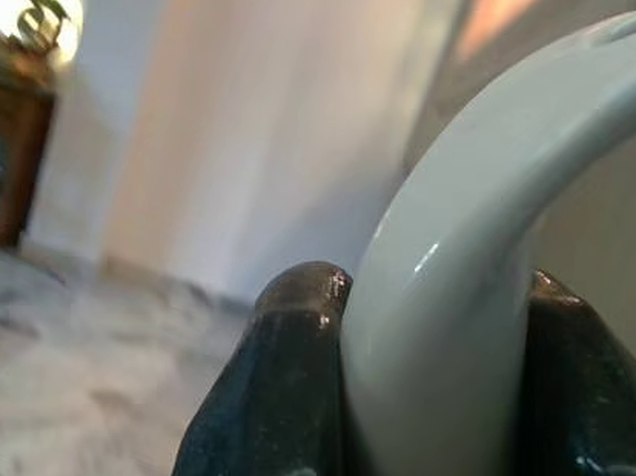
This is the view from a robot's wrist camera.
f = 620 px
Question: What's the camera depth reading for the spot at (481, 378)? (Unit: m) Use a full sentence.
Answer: From the viewpoint of this photo, the spot at (481, 378) is 0.061 metres away.

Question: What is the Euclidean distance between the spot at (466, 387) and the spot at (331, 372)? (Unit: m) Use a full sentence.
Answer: The distance of the spot at (466, 387) from the spot at (331, 372) is about 0.014 metres.

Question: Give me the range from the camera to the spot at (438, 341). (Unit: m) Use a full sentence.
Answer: The camera's distance to the spot at (438, 341) comes out to 0.059 metres.

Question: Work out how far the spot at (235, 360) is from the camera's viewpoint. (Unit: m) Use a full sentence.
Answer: The spot at (235, 360) is at a depth of 0.067 metres.

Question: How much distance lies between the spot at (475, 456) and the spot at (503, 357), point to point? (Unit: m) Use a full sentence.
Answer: A straight line from the spot at (475, 456) to the spot at (503, 357) would be 0.013 metres long.

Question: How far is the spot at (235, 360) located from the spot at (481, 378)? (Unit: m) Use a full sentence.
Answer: The distance of the spot at (235, 360) from the spot at (481, 378) is about 0.026 metres.

